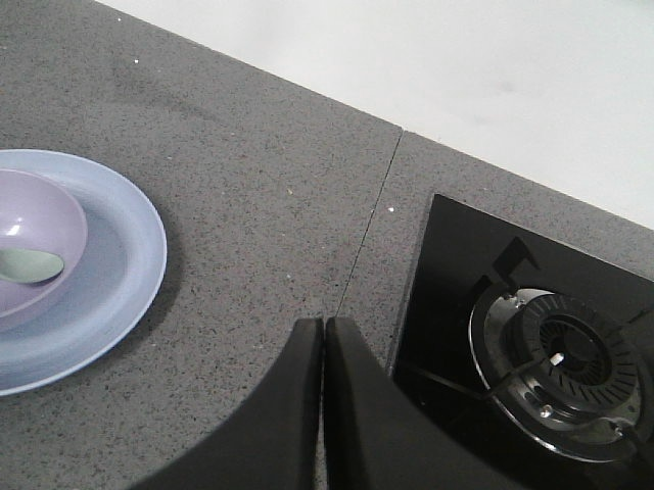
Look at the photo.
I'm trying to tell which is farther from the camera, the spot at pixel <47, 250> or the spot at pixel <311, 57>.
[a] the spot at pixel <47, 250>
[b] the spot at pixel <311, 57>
b

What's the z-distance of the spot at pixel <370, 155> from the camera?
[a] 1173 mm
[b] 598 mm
b

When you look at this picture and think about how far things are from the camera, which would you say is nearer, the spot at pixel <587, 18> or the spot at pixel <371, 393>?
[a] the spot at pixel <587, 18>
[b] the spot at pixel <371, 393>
b

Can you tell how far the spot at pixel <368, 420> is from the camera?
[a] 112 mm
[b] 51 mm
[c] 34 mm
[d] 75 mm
d

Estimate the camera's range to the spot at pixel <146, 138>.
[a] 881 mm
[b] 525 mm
b

